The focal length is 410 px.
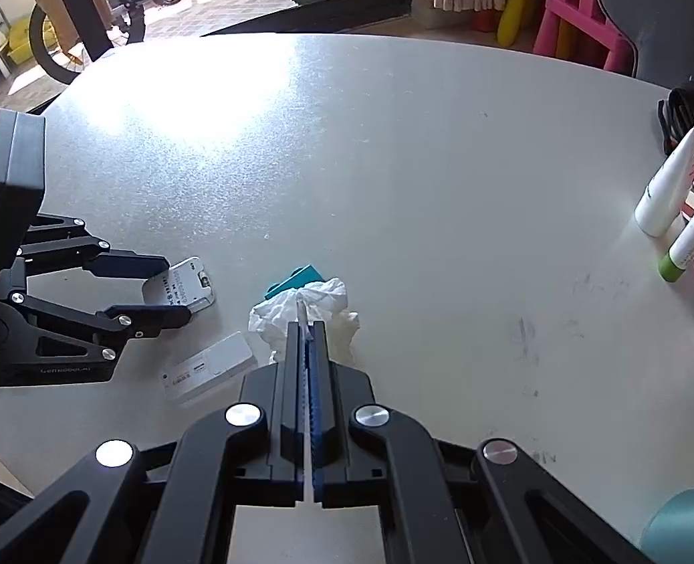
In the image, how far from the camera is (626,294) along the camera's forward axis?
227 mm

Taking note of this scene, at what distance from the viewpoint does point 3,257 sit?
0.124 metres

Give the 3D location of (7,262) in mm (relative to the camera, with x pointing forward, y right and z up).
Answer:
(127, -139, 4)

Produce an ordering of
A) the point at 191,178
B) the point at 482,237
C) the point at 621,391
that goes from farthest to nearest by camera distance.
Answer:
the point at 191,178 > the point at 482,237 > the point at 621,391

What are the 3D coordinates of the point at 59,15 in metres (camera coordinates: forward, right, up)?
(0.989, -1.041, 0.958)

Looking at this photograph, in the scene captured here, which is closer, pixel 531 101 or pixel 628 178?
pixel 628 178

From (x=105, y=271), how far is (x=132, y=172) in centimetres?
14.3

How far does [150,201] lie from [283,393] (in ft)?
0.910

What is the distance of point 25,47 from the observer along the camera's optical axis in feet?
5.647

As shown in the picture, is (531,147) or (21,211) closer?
(21,211)

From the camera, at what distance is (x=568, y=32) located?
903 mm

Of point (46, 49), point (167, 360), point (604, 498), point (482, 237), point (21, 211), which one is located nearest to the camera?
point (21, 211)

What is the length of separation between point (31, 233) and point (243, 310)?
149 mm

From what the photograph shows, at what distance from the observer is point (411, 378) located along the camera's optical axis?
0.220 metres

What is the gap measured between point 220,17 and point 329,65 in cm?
153.5

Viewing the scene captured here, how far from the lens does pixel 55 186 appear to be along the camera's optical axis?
0.341 metres

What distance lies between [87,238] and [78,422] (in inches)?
4.86

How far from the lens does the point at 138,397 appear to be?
22.5cm

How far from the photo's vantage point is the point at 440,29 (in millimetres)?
1243

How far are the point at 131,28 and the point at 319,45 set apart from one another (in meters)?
1.297

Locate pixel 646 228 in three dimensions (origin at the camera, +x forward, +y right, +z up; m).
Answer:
(0.244, 0.223, 0.031)

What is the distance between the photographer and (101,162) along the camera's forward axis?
352 millimetres
